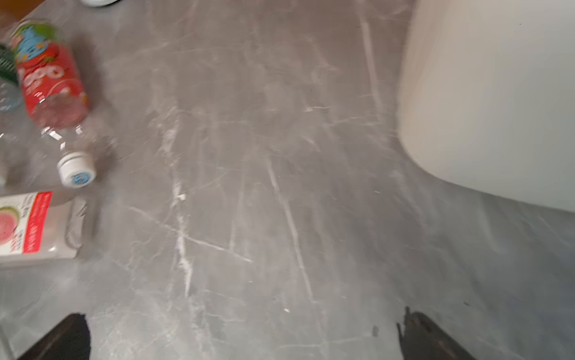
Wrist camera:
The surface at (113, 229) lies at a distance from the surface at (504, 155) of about 0.323 m.
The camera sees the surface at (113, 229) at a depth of 0.302 m.
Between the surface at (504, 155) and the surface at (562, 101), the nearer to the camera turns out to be the surface at (562, 101).
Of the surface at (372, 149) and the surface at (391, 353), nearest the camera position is the surface at (391, 353).
